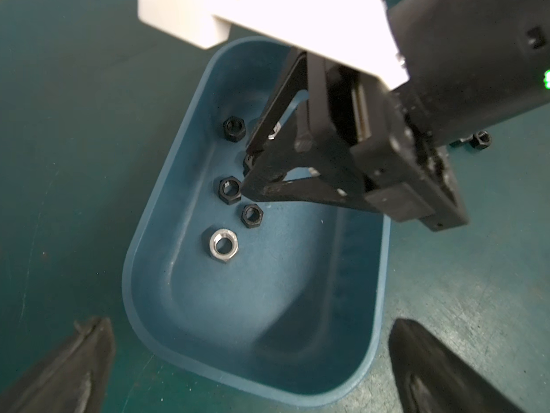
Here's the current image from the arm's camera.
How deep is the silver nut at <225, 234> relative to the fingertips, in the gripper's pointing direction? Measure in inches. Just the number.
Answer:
5.4
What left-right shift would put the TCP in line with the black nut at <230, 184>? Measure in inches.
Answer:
0.7 left
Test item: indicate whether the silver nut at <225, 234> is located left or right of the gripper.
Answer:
left
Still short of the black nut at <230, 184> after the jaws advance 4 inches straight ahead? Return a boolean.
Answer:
True
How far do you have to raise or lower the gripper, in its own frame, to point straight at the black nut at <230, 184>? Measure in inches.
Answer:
1.8 down
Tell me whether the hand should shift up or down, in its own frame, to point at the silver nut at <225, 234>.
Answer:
down
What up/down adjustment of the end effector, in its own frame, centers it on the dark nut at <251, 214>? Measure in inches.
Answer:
2.5 down
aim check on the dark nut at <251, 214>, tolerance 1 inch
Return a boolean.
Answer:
False
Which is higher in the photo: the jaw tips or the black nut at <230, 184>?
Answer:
The black nut at <230, 184>
